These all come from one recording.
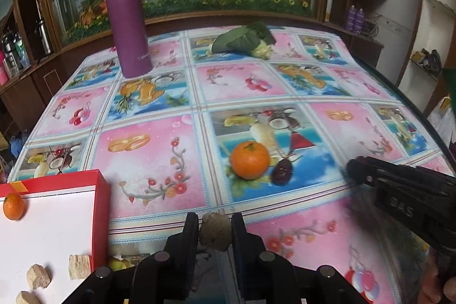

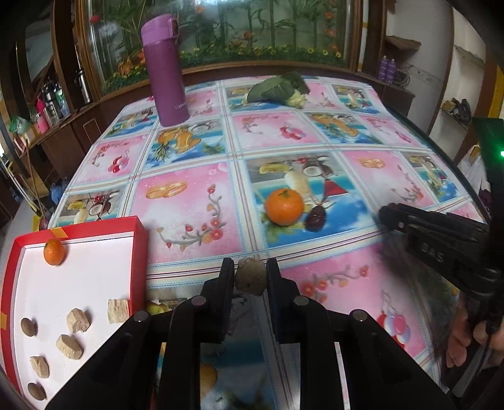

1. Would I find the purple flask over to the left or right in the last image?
left
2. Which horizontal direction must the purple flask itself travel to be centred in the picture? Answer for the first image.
right
